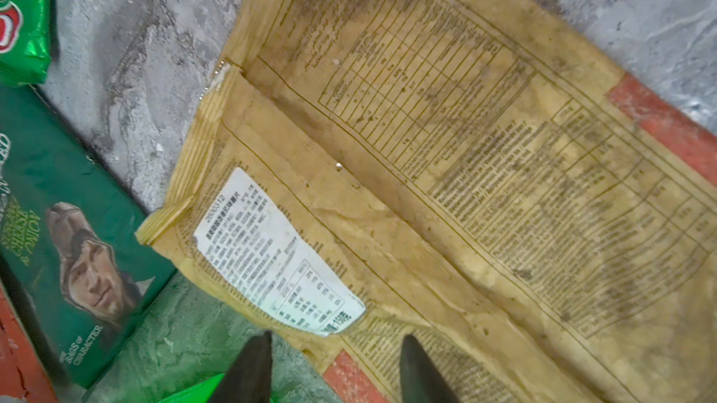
* **the dark green bag located at (84, 280) horizontal side vs hand:** left
* **fingertips to the dark green bag located at (84, 280) along approach axis:** 14.2 centimetres
